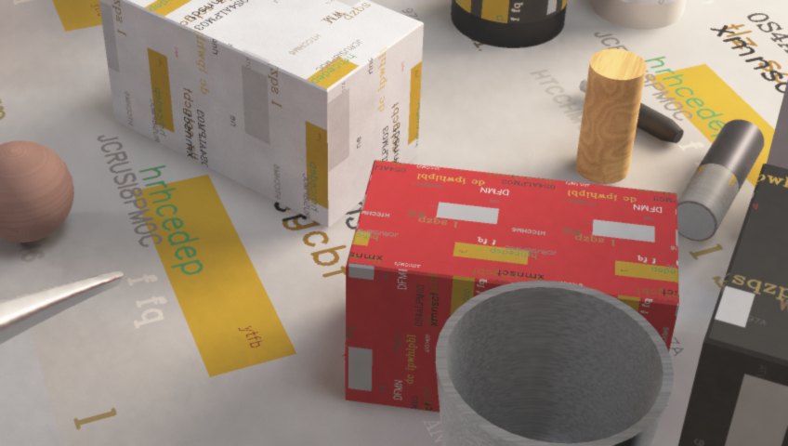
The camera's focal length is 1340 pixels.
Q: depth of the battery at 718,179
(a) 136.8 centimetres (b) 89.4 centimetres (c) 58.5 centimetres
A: (c)
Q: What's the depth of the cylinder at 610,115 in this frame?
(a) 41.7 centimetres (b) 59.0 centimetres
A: (b)
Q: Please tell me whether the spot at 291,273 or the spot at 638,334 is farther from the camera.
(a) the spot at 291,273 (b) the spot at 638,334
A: (a)
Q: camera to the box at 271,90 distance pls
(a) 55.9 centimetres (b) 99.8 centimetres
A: (a)
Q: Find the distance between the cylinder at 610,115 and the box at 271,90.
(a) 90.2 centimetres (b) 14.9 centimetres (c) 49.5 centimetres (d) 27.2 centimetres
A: (b)
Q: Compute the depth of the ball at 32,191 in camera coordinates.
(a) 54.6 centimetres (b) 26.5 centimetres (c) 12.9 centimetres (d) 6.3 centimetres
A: (a)
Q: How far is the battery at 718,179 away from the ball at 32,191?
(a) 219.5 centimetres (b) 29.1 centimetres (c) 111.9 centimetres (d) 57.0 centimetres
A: (b)
